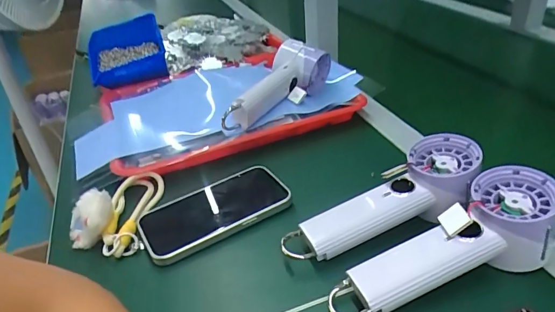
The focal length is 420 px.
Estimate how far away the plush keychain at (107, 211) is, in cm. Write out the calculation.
Edge pixels: (72, 247), (161, 176)
Actual span across the view ≈ 11.6 cm
Span in the image = √((161 - 72)² + (247 - 176)²) = 114 px
Distance from the camera = focal length × actual span / span in the image = 420 × 11.6 / 114 = 42.7 cm
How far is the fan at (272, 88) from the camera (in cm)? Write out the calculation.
Edge pixels: (305, 44), (227, 135)
Actual span across the view ≈ 15.8 cm
Span in the image = √((305 - 227)² + (135 - 44)²) = 120 px
Distance from the camera = focal length × actual span / span in the image = 420 × 15.8 / 120 = 55.3 cm
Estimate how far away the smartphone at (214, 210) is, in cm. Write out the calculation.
Edge pixels: (144, 245), (280, 180)
Actual span across the view ≈ 15.3 cm
Span in the image = √((280 - 144)² + (245 - 180)²) = 151 px
Distance from the camera = focal length × actual span / span in the image = 420 × 15.3 / 151 = 42.6 cm
